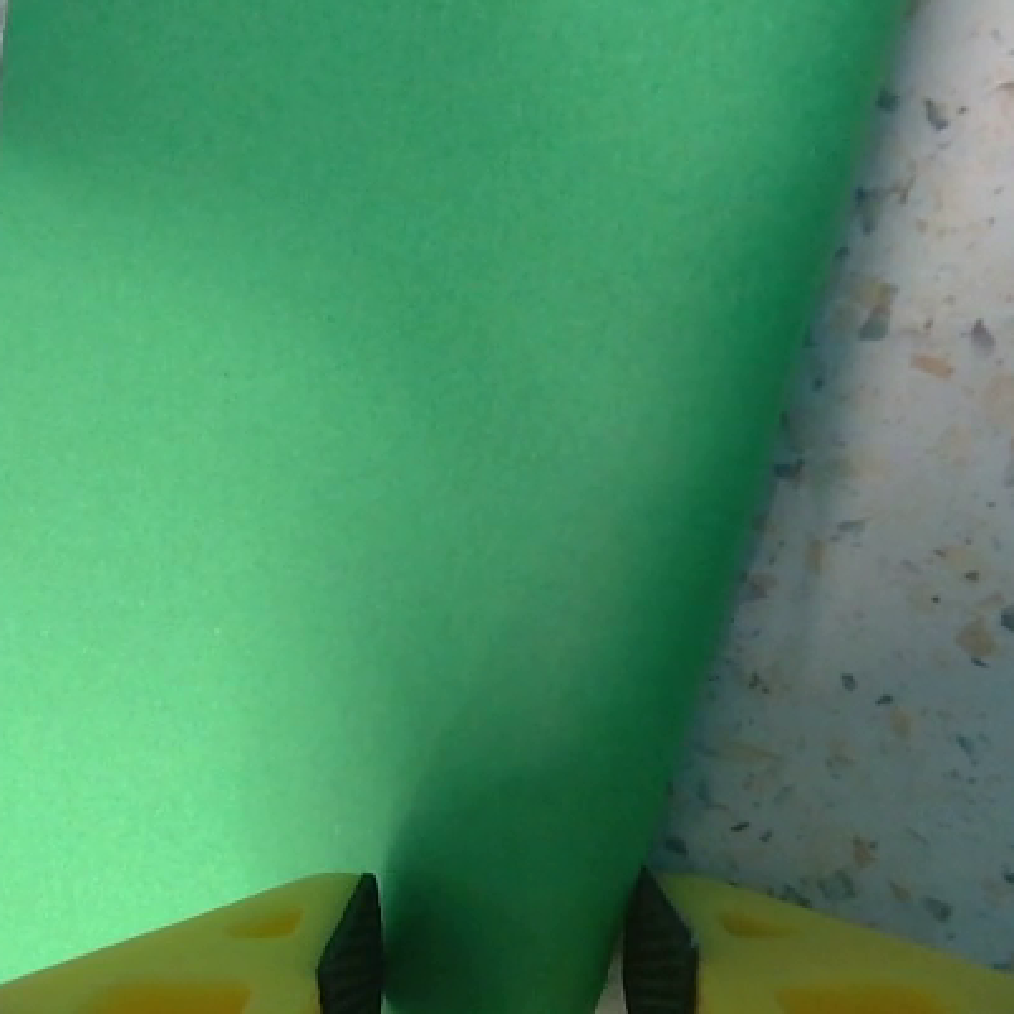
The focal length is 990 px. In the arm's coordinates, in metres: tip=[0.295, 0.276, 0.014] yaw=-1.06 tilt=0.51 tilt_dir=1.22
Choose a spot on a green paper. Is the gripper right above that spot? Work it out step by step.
Green paper: at (399, 261)
Spot straight below the gripper: (515, 908)
Offset right in the image ≈ -0.011 m
Offset up in the image ≈ 0.062 m
Image right, in the arm's axes = (cos(yaw), sin(yaw)) = (cos(-1.06), sin(-1.06)) = (0.489, -0.872)
Image up, in the arm's axes = (-sin(yaw), cos(yaw)) = (0.872, 0.489)
Move = offset right × image right + offset up × image up = -0.011 × (0.489, -0.872) + 0.062 × (0.872, 0.489) = (0.049, 0.040) m
Target = tip + move = (0.295, 0.276) + (0.049, 0.040) = (0.344, 0.316) m
Length of the move = √(0.049² + 0.040²) = 0.063 m
Lined up (within 0.02 m)? 0.063 ≥ 0.02, so no
